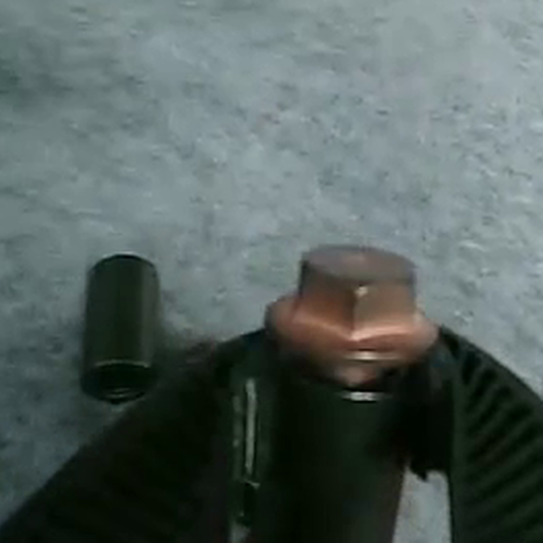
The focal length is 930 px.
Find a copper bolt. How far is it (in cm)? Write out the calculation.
Location: (356, 323)
Edges: (299, 271), (420, 354)
Apparent span = √((420 - 299)² + (354 - 271)²) = 147 px
Actual span ≈ 1.9 cm
Depth = focal length × actual span / apparent span = 930 × 1.9 / 147 = 12.0 cm
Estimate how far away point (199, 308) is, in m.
0.253
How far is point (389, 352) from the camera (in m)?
0.115
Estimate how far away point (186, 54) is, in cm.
33.4
